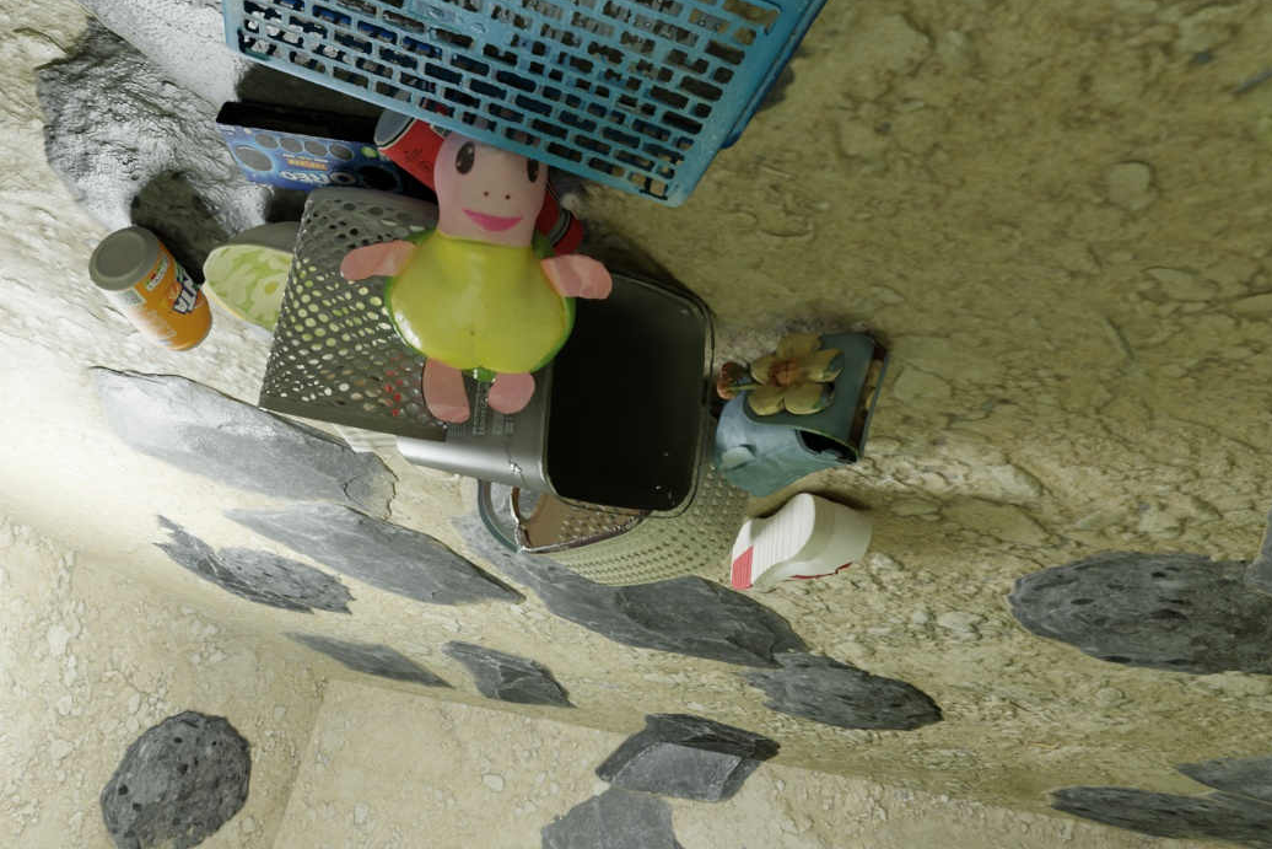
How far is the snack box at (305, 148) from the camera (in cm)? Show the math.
Endpoints: (229, 151), (410, 176)
True size ≈ 14.9 cm
Apparent size = √((410 − 229)² + (176 − 151)²) = 183 px
Focal length ≈ 1130 px
Distance from the camera = focal length × true size / apparent size = 1130 × 14.9 / 183 = 92.0 cm
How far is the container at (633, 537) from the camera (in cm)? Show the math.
Endpoints: (527, 552), (742, 490)
True size ≈ 22.8 cm
Apparent size = √((742 − 527)² + (552 − 490)²) = 224 px
Distance from the camera = focal length × true size / apparent size = 1130 × 22.8 / 224 = 115.0 cm
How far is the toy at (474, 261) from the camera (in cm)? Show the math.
Endpoints: (461, 135), (449, 423)
True size ≈ 20.8 cm
Apparent size = √((461 − 449)² + (423 − 135)²) = 288 px
Distance from the camera = focal length × true size / apparent size = 1130 × 20.8 / 288 = 81.6 cm
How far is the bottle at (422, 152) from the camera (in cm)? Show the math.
Endpoints: (375, 127), (582, 235)
True size ≈ 17.6 cm
Apparent size = √((582 − 375)² + (235 − 127)²) = 233 px
Distance from the camera = focal length × true size / apparent size = 1130 × 17.6 / 233 = 85.4 cm
